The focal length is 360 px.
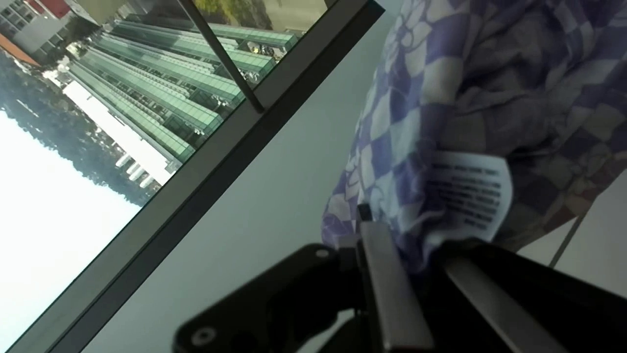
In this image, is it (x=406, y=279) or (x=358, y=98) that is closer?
(x=406, y=279)

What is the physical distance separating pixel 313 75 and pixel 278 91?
0.172 meters

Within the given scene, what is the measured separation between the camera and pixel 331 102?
4.783ft

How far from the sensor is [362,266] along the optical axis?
111 millimetres

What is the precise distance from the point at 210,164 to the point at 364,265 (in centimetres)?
146.6

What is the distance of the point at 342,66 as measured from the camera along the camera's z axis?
1.542 meters

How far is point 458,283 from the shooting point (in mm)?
97

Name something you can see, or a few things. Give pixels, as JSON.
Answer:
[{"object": "printed label", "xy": [470, 193]}]

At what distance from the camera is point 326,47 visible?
166.1 cm

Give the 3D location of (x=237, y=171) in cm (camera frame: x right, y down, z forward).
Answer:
(-31.2, -2.7, 144.1)

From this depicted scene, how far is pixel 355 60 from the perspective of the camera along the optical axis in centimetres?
153.4

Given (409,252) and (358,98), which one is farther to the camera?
(358,98)

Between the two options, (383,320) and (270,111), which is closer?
(383,320)

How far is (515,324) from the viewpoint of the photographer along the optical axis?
0.080 m

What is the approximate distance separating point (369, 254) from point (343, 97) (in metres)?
1.380

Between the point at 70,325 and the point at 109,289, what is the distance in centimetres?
17.5

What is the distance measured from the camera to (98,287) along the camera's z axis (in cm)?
134.0

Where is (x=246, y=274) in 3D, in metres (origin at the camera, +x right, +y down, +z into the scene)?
(-0.229, 0.320, 1.195)
